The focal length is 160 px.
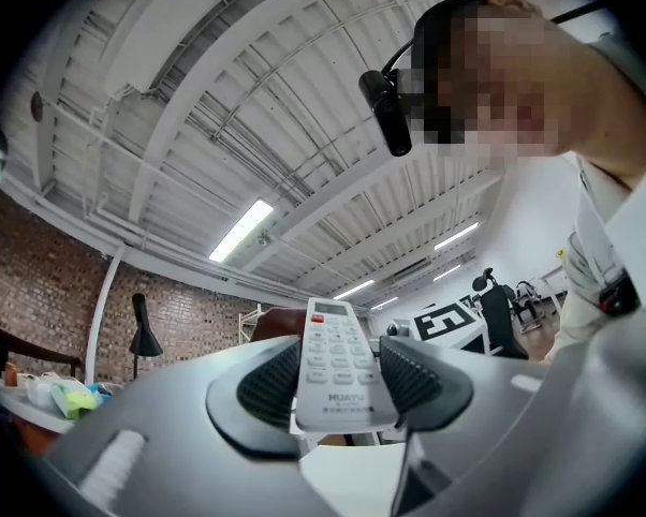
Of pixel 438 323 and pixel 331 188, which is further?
pixel 331 188

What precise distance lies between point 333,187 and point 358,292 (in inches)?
145.26

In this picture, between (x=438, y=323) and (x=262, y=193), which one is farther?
(x=262, y=193)

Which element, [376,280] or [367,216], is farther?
[376,280]

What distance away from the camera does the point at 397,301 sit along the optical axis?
527.8cm

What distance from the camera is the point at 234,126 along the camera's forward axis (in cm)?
130.2

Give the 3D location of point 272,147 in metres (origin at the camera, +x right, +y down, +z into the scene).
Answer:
(-0.586, -1.242, 1.593)

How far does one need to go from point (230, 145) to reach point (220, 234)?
1.39 metres

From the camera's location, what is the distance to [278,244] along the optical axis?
2364 millimetres

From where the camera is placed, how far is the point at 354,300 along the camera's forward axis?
5342 mm

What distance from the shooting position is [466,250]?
13.653ft

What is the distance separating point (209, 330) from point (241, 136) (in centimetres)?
268.3

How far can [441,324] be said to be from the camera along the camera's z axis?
0.14 m

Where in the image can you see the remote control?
(334, 362)

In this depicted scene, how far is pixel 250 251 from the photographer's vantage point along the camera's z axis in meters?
2.63

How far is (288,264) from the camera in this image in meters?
3.47

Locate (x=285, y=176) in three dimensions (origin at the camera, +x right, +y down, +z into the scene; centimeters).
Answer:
(-47.4, -103.0, 190.8)

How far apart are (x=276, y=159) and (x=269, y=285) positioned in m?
2.38
